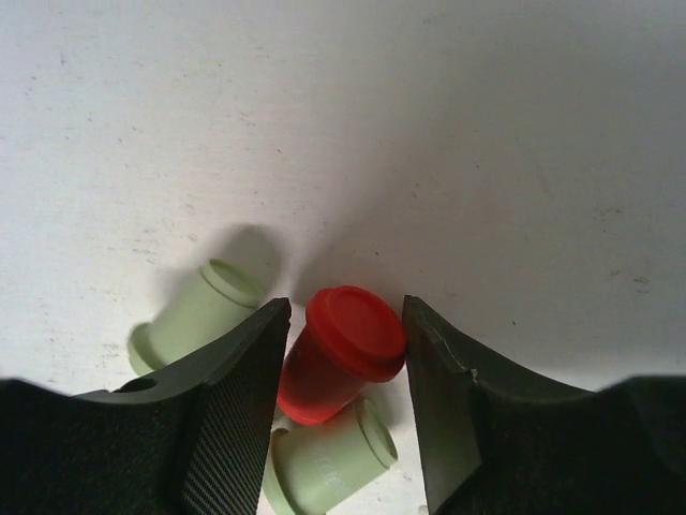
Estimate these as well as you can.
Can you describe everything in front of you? My two dark gripper fingers reach in from the bottom corners, with a small red cup-shaped object between their tips. Two pale green objects of a similar shape lie on their sides nearby, one to the left and one below the red one. They are all on a whitish surface with small dark scuffs and soft shadows.
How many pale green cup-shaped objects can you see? There are two pale green ones.
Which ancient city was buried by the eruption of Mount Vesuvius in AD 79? Pompeii was buried by that eruption, along with nearby towns such as Herculaneum.
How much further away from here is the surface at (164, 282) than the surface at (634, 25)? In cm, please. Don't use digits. Four centimetres
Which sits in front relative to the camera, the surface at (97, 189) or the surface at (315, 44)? The surface at (315, 44)
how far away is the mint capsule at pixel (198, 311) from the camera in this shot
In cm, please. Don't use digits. Fourteen centimetres
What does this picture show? It shows a black gripper with its fingers around a small red cup-shaped object, with two pale green ones lying close by on a scuffed white surface.
